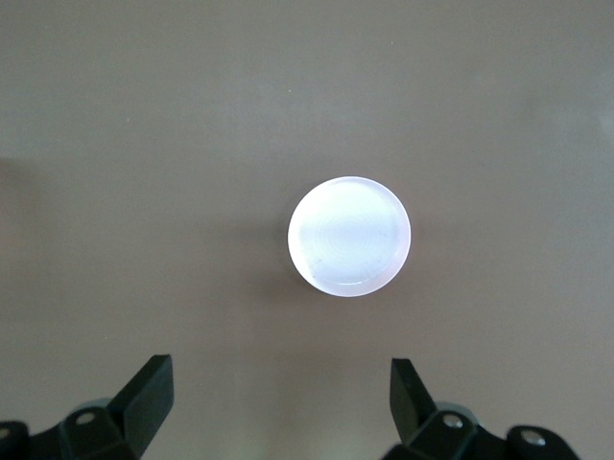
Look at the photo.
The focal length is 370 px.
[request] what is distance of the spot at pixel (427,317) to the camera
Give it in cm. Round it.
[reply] 60 cm
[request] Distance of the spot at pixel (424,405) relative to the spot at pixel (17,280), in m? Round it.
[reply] 0.68 m
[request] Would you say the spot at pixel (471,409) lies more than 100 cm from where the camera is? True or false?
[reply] false
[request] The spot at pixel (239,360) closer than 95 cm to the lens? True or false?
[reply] true
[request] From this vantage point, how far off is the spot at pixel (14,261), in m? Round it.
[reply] 0.58 m
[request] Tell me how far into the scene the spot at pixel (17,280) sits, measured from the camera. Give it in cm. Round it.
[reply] 58 cm
